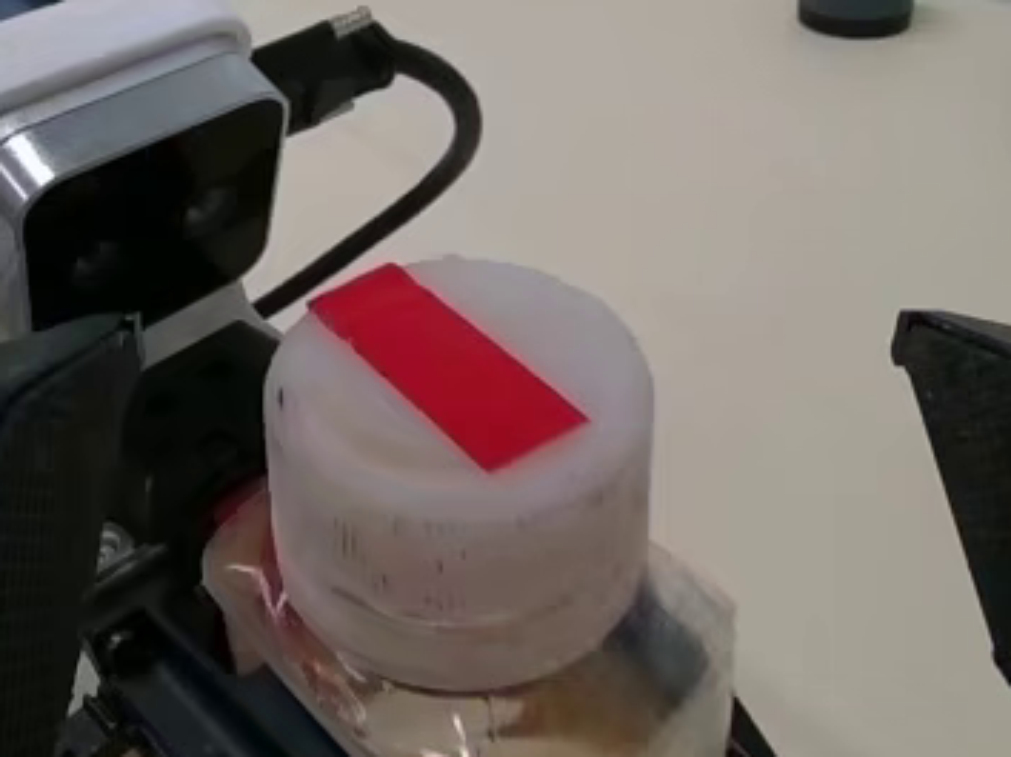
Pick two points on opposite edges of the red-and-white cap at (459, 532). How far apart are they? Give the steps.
Actual size ≈ 4.7 cm
Edges: (459, 258), (459, 689)
Size in pixels = 689 - 258 = 431 px
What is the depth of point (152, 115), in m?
0.143
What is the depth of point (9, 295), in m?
0.147
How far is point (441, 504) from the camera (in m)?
0.097
